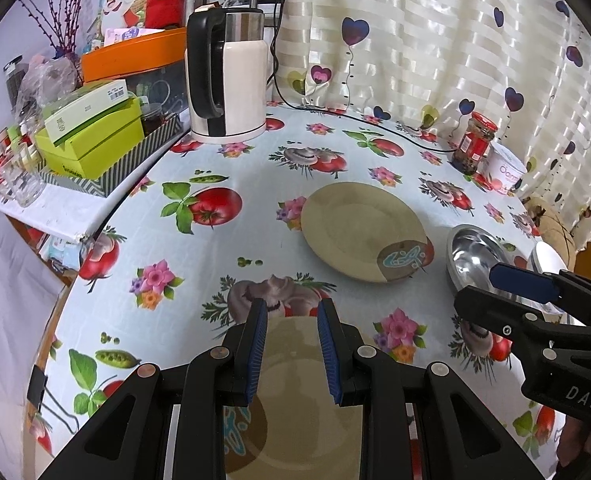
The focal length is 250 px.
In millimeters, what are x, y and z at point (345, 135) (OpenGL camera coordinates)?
(99, 206, -446)

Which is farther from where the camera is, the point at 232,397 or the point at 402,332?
the point at 402,332

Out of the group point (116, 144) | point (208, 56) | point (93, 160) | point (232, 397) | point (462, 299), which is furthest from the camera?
point (116, 144)

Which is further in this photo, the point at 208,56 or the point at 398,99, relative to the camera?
the point at 398,99

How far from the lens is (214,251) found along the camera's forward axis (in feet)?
0.81

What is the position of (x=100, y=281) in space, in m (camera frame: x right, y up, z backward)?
(-0.215, -0.045, -0.205)

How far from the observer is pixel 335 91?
0.49 meters

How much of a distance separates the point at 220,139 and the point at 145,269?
25.4 centimetres

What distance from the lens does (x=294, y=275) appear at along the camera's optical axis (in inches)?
9.32

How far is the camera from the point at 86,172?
0.27 metres

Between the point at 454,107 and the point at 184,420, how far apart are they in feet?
2.15

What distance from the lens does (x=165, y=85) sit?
402 mm

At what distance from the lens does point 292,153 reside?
14.82 inches

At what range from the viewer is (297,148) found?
39.0 cm

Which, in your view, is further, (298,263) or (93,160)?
(93,160)

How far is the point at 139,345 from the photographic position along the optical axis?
0.569 feet

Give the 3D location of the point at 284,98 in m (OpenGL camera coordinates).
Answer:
(-0.025, 0.334, -0.509)

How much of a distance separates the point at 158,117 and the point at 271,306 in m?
0.42

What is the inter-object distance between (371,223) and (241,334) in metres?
0.23

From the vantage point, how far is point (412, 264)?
0.23m

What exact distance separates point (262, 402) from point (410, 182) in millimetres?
369

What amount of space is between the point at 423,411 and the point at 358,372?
1.14 inches

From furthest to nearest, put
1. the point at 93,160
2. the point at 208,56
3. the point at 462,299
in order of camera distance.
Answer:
the point at 93,160
the point at 208,56
the point at 462,299
